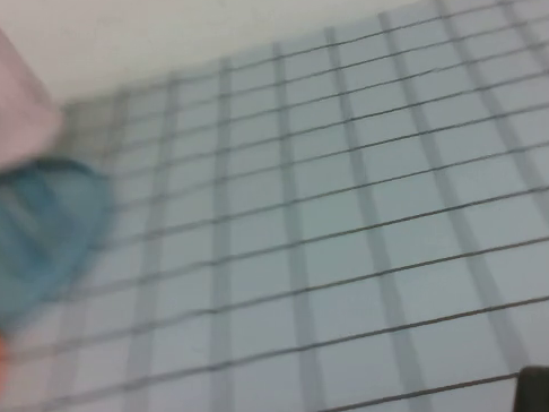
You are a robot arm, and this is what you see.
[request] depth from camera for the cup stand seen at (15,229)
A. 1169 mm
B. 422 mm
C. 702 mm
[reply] B.
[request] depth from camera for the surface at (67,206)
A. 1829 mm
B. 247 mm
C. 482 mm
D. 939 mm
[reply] C.
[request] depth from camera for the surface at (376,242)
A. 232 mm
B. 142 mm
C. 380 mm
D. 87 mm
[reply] C.
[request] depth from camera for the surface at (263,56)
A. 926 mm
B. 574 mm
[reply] B.
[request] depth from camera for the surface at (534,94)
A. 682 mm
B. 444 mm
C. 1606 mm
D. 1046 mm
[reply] B.
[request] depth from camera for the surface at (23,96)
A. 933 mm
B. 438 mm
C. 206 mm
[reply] B.
